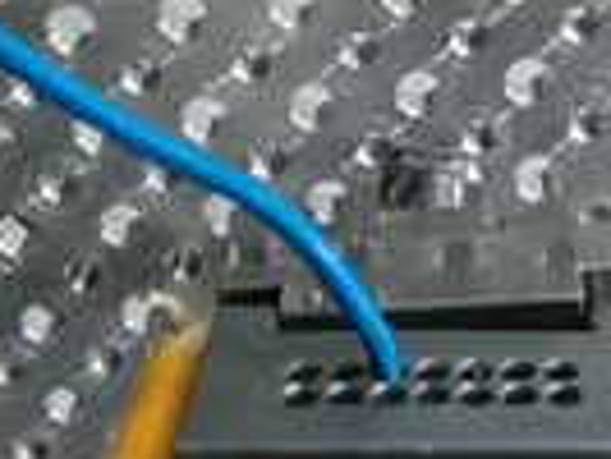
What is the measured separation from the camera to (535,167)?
261mm

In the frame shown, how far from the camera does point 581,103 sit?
25.3cm

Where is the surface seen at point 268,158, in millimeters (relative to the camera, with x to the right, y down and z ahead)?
(-7, -13, 262)

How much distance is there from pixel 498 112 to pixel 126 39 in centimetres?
6.9

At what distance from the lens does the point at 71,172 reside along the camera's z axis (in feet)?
0.863

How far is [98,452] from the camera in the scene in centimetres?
29.2

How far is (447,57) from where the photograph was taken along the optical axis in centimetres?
24.9

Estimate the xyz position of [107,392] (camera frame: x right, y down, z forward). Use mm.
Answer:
(-40, 33, 285)

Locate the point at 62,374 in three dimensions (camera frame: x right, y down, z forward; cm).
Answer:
(-4.8, 2.9, 28.1)

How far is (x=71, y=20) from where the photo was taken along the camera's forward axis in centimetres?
24.8

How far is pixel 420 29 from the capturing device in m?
0.246

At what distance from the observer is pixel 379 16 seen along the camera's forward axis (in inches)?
9.66

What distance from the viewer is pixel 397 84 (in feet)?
0.827
